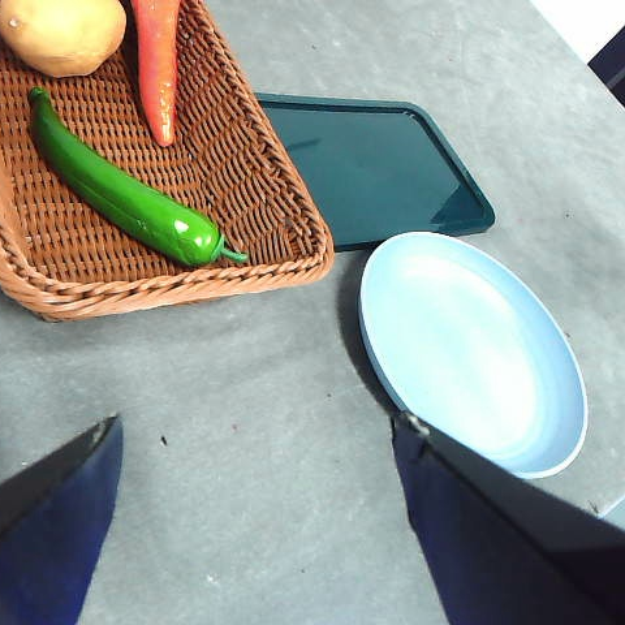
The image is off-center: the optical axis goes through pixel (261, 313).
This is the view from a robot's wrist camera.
**Question:** Work out the vector from the gripper's fingertips to the tan potato, giving x, y, z in centimeters along the camera axes x forward, y left, z up.
**Answer:** (23.6, 12.1, 20.2)

**Question:** With x forward, y left, z up as the camera axes, give the position of the orange-red carrot relative to the gripper's fingertips in centimeters.
**Answer:** (27.9, 7.1, 19.7)

**Question:** If the gripper had to move its fingertip point to the glossy dark green pepper, what x, y, z displacement in centimeters along the camera axes (x forward, y left, z up) would that be?
**Answer:** (21.4, 8.0, 9.5)

